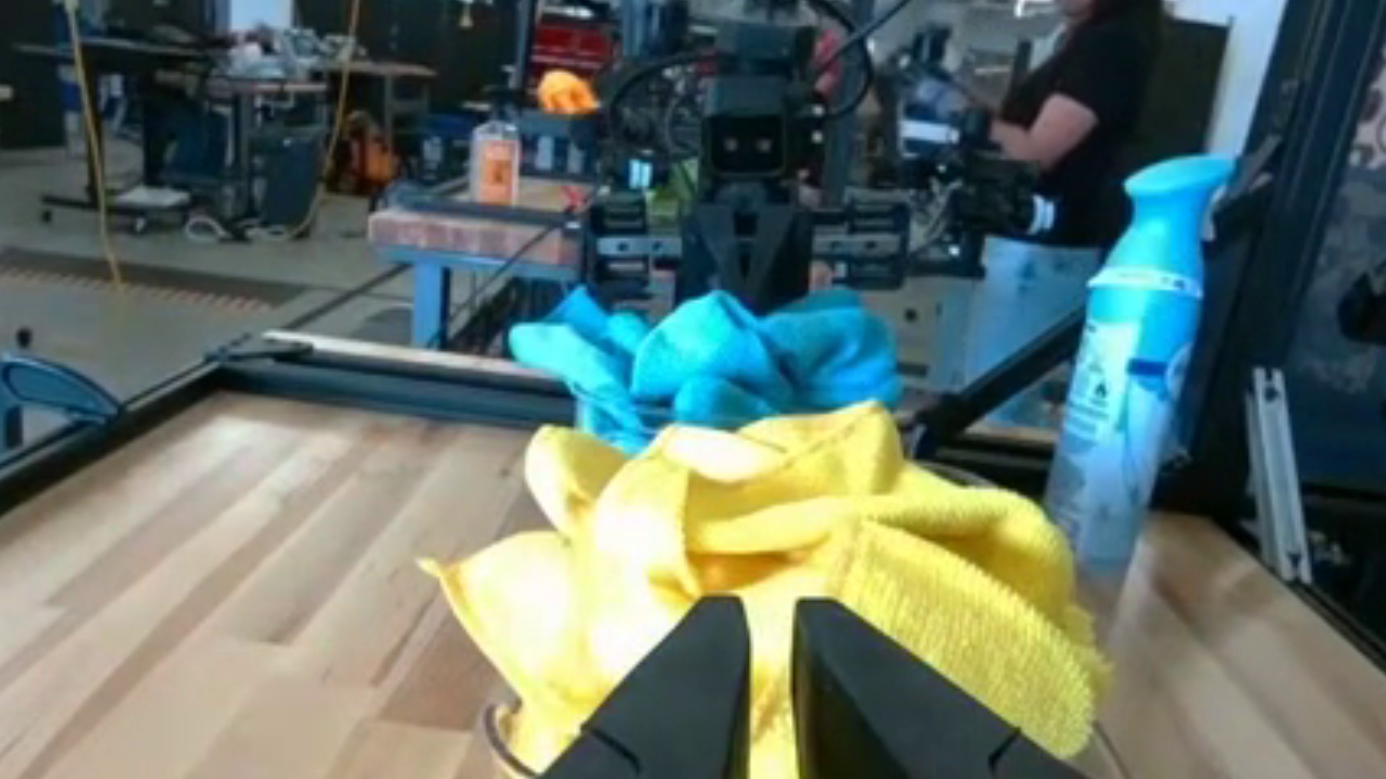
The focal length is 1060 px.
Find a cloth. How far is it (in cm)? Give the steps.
Location: (722, 366)
Edges: (539, 371), (895, 371)
Apparent size = 895 - 539 = 356 px
Physical size ≈ 19.0 cm
Depth = focal length · physical size / apparent size = 1060 · 19.0 / 356 = 56.6 cm
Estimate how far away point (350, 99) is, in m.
4.709
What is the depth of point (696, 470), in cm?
31.0
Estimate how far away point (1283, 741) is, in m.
0.473
